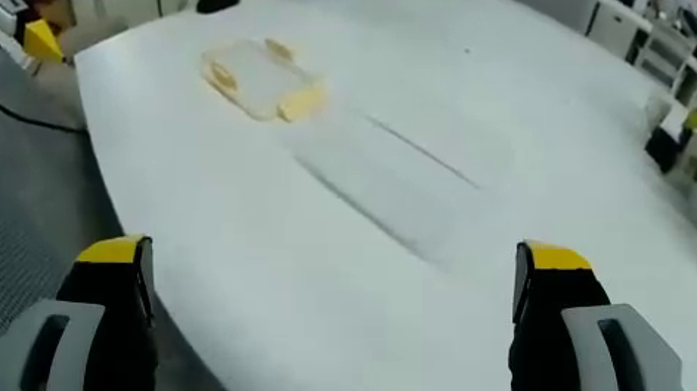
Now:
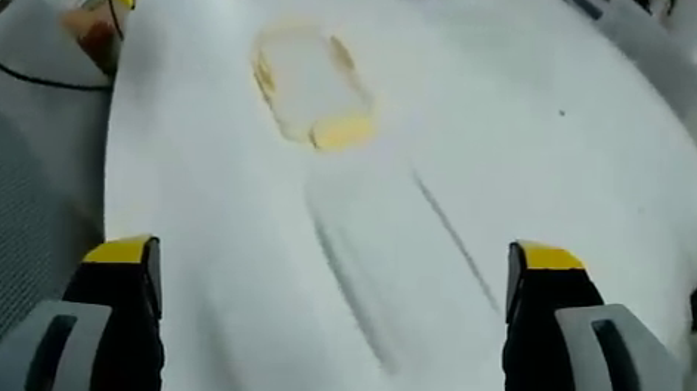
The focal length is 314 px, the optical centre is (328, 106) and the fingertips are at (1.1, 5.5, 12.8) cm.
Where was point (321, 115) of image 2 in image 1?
[281, 97]
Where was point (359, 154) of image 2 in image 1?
[321, 115]
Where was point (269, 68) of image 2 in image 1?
[228, 73]
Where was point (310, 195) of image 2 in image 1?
[295, 152]
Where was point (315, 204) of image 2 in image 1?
[302, 157]
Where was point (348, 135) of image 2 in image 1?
[309, 105]
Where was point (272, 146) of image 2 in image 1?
[246, 129]
